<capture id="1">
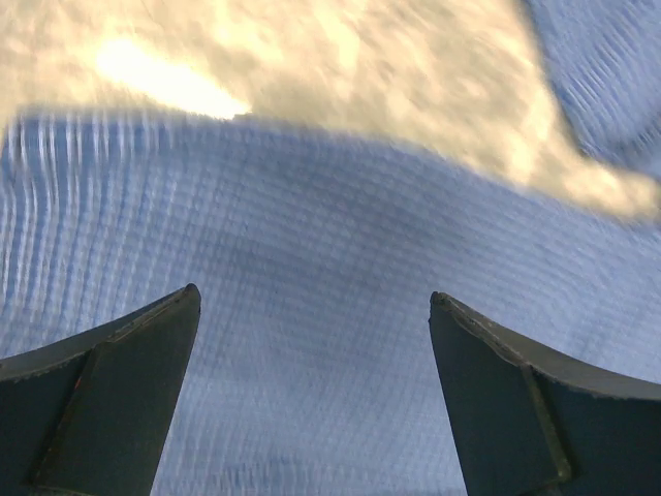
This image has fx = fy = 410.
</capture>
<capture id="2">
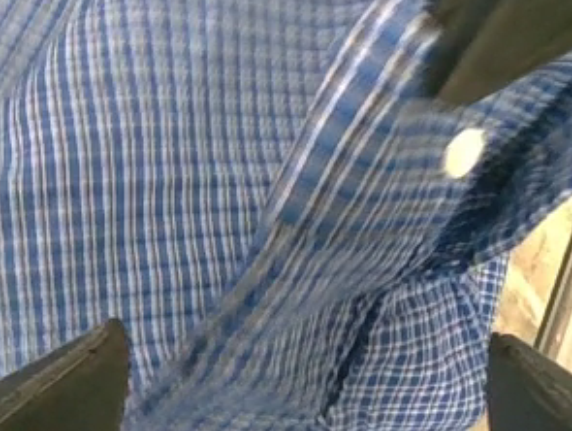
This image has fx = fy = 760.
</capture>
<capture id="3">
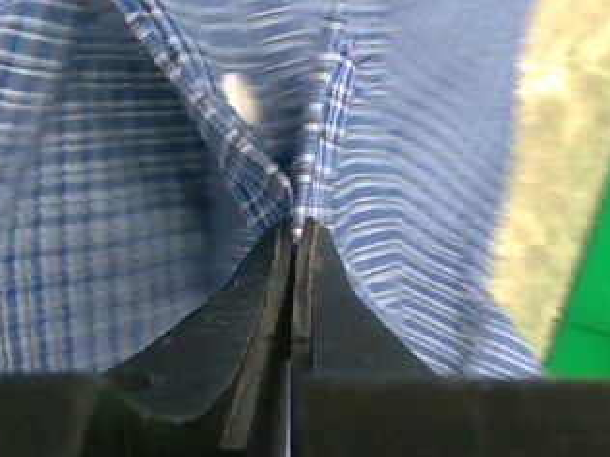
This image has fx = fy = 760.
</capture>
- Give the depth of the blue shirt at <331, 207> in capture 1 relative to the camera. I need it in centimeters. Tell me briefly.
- Depth: 23.4 centimeters.
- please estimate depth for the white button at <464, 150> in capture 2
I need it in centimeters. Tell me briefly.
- 17.4 centimeters or so.
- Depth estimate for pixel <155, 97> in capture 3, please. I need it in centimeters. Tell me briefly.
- Depth: 22.4 centimeters.
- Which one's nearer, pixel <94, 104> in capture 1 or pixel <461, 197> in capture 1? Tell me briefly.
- Pixel <94, 104> in capture 1 sits closer.
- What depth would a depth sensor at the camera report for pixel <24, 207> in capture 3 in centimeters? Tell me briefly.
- Maybe 20.8 centimeters.
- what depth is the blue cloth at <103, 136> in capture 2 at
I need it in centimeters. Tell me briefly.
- Roughly 25.3 centimeters from the viewpoint.
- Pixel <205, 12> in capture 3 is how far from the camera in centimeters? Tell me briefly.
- Its depth is about 21.3 centimeters.
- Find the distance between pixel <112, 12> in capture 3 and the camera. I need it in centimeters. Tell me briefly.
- About 20.7 centimeters from the camera.
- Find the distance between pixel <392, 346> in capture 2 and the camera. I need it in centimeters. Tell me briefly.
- Depth: 26.5 centimeters.
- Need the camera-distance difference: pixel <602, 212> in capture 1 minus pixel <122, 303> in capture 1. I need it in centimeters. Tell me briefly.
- Around 4.7 centimeters deeper.
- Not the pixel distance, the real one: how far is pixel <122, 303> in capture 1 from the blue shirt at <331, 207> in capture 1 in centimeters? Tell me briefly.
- About 12.9 centimeters apart.
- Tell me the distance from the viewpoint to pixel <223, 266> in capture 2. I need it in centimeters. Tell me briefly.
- 27.2 centimeters or so.
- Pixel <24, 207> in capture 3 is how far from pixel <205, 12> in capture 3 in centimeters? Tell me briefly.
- Approximately 7.4 centimeters.
